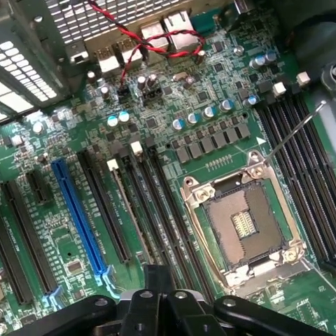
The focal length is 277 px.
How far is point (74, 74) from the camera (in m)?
0.213
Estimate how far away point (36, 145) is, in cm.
21.4
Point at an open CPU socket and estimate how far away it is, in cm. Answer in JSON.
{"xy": [245, 225], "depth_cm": 21.8}
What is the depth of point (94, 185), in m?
0.204
